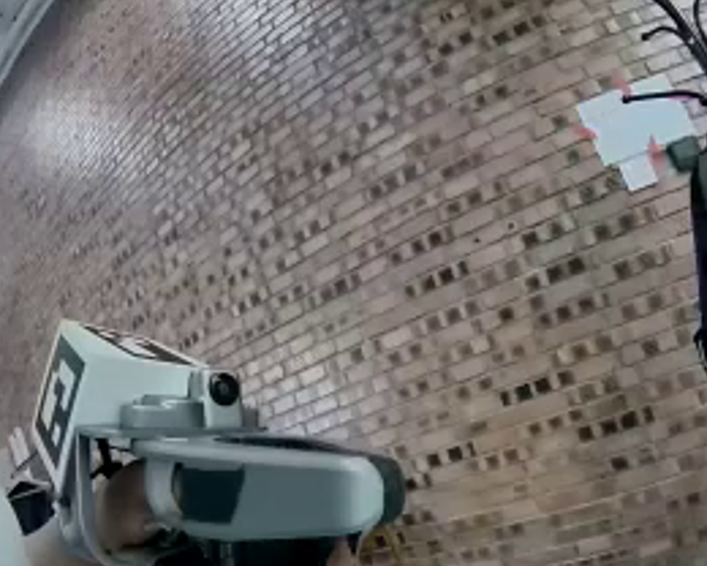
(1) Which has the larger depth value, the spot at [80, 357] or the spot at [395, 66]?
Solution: The spot at [395, 66]
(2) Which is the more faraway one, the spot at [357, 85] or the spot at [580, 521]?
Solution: The spot at [357, 85]
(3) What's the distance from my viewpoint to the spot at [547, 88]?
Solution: Around 116.4 centimeters
